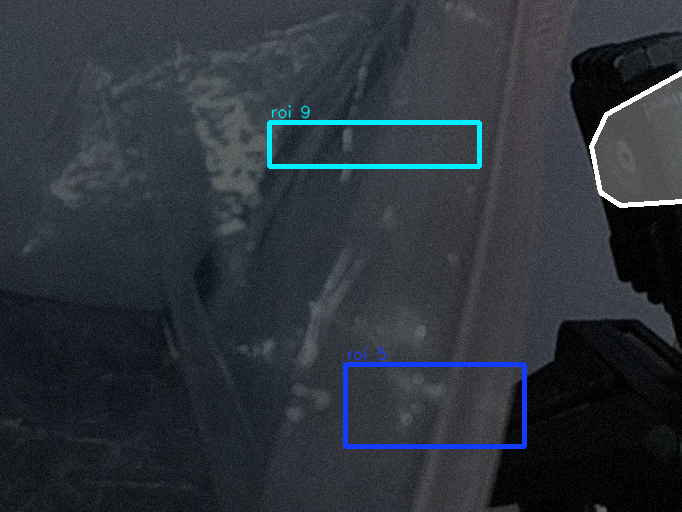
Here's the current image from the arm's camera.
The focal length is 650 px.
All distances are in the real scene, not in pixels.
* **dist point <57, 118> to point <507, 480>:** 47 centimeters
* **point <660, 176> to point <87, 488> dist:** 41 centimeters
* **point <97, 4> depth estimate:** 45 centimeters
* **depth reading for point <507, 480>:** 13 centimeters
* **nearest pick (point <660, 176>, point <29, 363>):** point <660, 176>
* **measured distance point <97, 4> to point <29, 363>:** 29 centimeters
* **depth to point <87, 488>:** 40 centimeters
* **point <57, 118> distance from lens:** 49 centimeters
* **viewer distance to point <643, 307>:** 51 centimeters
